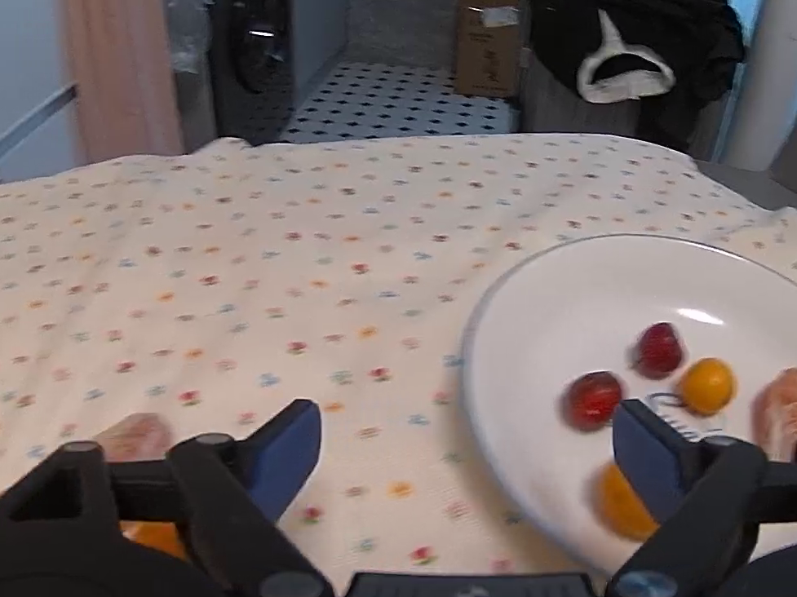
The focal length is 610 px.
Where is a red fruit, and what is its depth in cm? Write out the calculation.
Position in the image: (591, 400)
Opposite edges: (575, 426), (607, 373)
Span in the image = sqrt((607 - 575)**2 + (426 - 373)**2) = 62 px
Actual span ~ 2.6 cm
Depth = focal length * actual span / span in the image = 610 * 2.6 / 62 = 25.6 cm
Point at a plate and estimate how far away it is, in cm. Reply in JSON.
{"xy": [564, 315], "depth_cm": 28.8}
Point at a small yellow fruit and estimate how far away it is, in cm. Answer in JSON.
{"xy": [709, 385], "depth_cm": 25.4}
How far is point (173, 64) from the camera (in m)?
1.252
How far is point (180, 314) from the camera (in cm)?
29.2
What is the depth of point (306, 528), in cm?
20.9
